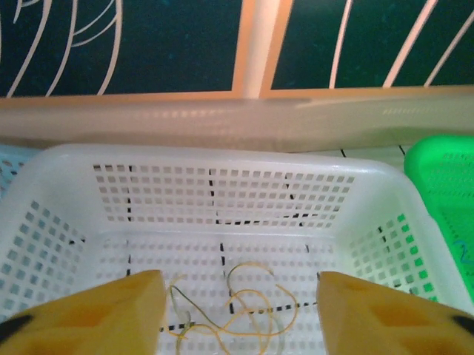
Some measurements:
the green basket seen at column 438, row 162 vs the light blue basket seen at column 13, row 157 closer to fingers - the light blue basket
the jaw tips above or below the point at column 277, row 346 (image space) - above
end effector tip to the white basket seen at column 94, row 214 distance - 0.251 meters
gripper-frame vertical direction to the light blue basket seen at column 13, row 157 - down
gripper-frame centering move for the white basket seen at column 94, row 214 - left 0.147 meters; down 0.093 meters
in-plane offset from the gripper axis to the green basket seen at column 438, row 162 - right 0.232 meters; down 0.059 meters
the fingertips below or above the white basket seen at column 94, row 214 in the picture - below
